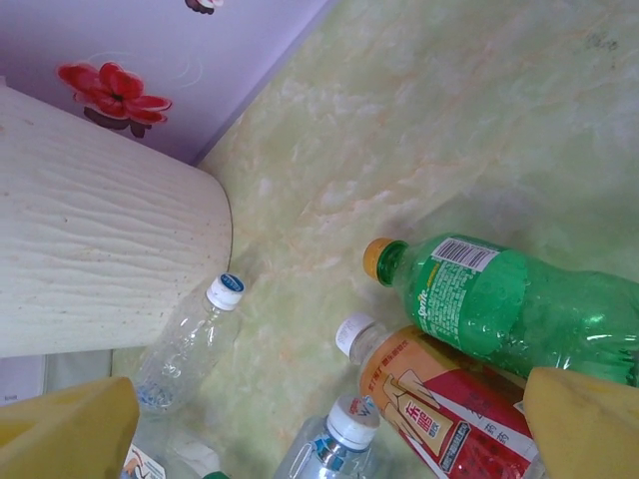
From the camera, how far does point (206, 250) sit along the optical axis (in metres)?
0.403

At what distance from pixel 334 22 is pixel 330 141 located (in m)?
0.129

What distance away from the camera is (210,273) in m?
0.408

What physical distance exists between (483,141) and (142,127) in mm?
416

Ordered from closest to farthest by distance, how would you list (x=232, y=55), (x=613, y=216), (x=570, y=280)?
(x=570, y=280)
(x=613, y=216)
(x=232, y=55)

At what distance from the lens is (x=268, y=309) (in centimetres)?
37.2

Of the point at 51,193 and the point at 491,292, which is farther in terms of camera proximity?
the point at 51,193

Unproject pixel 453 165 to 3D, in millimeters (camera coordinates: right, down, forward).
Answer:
(92, -52, 271)

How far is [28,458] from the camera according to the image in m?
0.062

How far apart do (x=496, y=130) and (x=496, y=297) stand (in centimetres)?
12.9

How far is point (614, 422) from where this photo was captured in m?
0.065

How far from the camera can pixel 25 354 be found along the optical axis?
34.4cm

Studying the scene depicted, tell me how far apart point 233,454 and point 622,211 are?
1.203 ft

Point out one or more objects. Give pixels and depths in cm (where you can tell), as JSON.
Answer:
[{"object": "green bottle", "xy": [509, 304], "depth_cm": 17.6}, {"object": "reddish bottle", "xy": [439, 404], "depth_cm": 18.7}, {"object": "clear white-capped bottle", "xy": [334, 439]}, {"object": "bin", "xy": [101, 259], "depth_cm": 32.4}]

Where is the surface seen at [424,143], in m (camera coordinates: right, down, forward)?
(0.077, -0.072, 0.290)

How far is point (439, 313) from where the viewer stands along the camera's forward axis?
0.200m

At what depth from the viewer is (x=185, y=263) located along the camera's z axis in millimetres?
386

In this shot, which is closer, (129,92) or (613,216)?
(613,216)
